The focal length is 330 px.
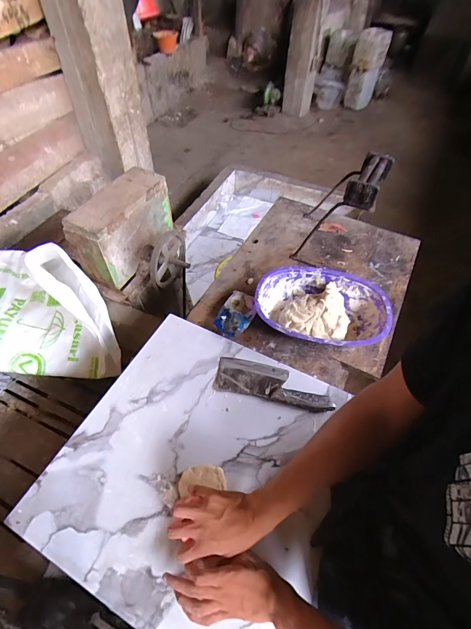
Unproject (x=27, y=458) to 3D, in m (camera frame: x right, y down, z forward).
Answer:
(-0.622, 0.432, 0.981)

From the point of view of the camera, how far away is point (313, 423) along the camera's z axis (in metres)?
0.650

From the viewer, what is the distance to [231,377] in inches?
27.76

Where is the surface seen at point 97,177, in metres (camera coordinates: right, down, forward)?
(-0.788, -0.779, 1.870)

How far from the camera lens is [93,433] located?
0.642m

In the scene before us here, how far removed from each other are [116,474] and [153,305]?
2.321 feet

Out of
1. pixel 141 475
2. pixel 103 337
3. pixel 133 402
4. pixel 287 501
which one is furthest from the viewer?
pixel 103 337

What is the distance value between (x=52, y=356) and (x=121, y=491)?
60.2cm

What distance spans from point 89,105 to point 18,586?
6.020 feet

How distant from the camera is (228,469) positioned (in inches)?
23.68

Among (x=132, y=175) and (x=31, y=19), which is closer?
(x=132, y=175)

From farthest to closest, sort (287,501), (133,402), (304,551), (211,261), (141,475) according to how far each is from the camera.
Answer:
(211,261) > (133,402) > (141,475) > (304,551) > (287,501)

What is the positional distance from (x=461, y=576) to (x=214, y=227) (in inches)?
91.40

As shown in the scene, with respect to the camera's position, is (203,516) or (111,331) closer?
(203,516)

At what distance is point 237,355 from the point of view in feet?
2.448

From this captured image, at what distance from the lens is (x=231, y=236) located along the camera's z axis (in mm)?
2360

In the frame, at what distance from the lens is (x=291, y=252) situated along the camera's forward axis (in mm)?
981

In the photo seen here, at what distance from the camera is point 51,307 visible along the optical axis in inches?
43.80

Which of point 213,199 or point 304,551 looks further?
point 213,199

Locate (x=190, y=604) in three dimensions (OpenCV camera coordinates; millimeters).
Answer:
(-63, 400, 453)

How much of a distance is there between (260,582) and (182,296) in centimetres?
110.1

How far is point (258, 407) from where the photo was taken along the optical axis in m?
0.670

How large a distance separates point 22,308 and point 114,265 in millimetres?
365
